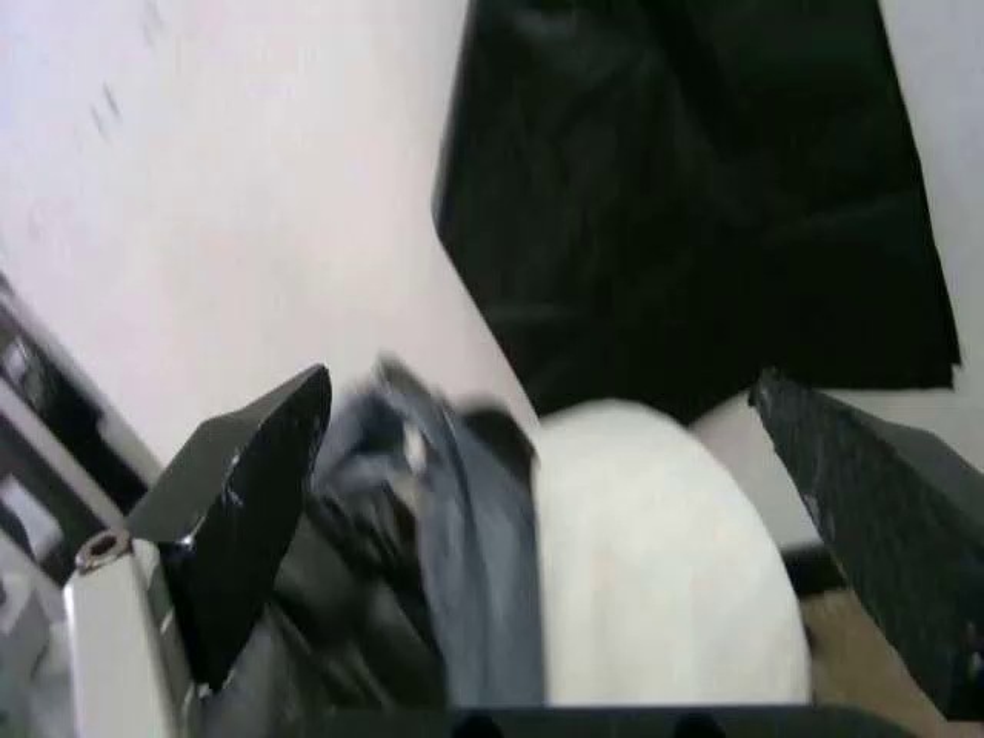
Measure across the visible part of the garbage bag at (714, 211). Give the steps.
Real span ~ 31.8 cm
Edges: (435, 211), (926, 211)
Apparent span = 926 - 435 = 491 px
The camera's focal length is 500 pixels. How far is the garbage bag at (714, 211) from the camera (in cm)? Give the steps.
Depth = focal length * real span / apparent span = 500 * 31.8 / 491 = 32.4 cm
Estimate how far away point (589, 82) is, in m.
0.340
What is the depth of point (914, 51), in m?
0.307
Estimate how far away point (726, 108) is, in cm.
32.1
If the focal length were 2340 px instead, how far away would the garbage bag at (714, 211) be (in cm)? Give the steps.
Depth = focal length * real span / apparent span = 2340 * 31.8 / 491 = 151.6 cm
